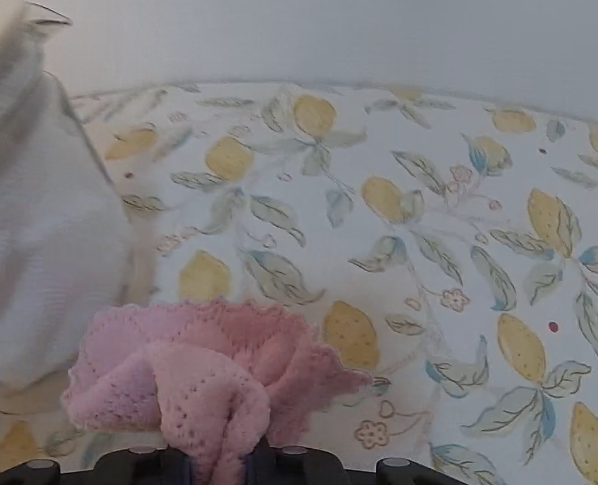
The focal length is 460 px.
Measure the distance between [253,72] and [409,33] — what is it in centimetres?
13.8

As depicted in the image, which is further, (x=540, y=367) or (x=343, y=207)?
(x=343, y=207)

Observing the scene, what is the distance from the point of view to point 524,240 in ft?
0.88

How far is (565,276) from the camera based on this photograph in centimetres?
25.1

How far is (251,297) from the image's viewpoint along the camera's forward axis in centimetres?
25.6

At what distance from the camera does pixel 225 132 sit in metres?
0.35

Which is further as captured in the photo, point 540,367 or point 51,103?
point 540,367

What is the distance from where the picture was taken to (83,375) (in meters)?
0.14

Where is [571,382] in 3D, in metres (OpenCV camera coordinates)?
(0.149, 0.065, 0.210)

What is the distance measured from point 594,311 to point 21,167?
0.29 m

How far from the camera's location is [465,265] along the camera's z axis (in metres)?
0.26

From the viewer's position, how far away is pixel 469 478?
18.4 cm

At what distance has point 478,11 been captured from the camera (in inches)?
12.22

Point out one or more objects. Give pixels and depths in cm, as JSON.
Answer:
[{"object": "soft pink knitted cloth", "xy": [186, 380], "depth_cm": 11.2}]

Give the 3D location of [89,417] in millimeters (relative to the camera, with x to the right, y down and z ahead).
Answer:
(-65, 54, 128)

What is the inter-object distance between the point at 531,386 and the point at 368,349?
0.295 ft

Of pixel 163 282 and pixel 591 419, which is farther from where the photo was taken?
pixel 163 282

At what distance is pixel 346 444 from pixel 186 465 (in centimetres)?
12.9
